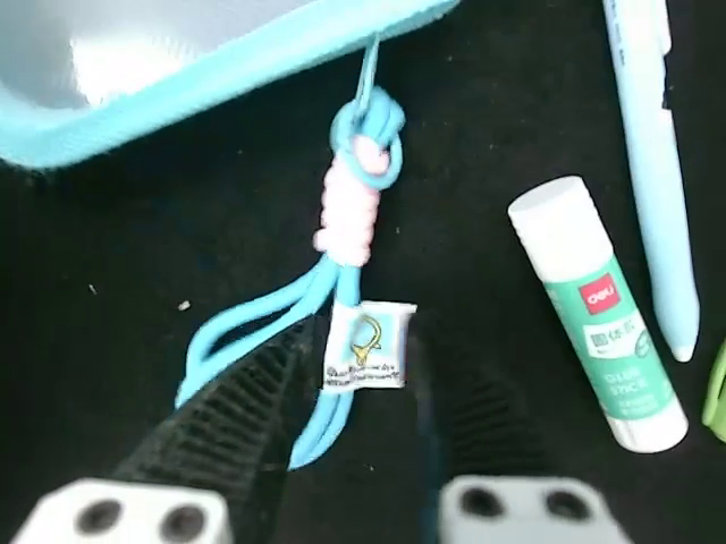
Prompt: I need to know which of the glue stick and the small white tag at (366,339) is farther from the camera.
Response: the small white tag

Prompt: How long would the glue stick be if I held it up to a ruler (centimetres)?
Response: ~8.1 cm

